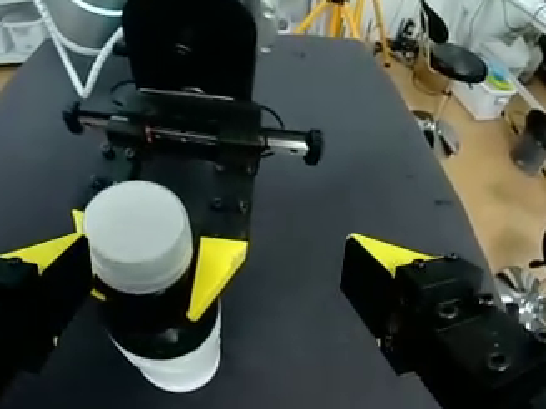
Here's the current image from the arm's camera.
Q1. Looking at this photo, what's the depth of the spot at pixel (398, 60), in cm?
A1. Around 225.9cm

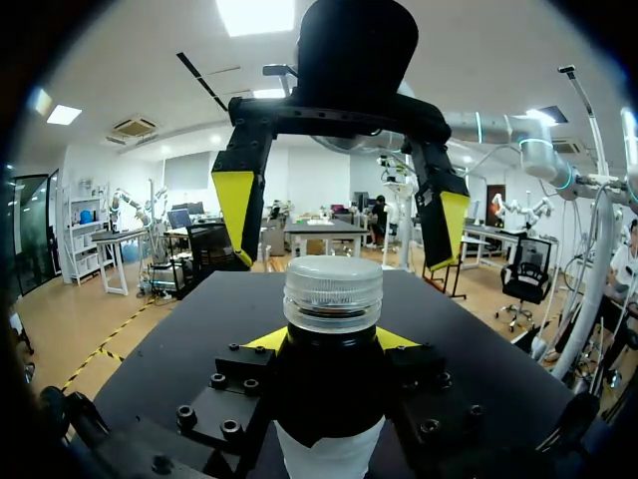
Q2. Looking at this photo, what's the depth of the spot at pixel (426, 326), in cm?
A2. Around 36.3cm

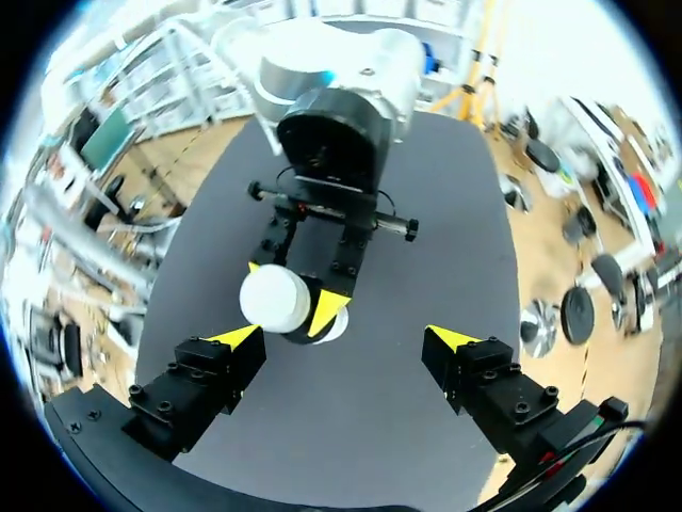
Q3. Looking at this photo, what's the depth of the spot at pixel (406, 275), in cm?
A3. Around 32.8cm

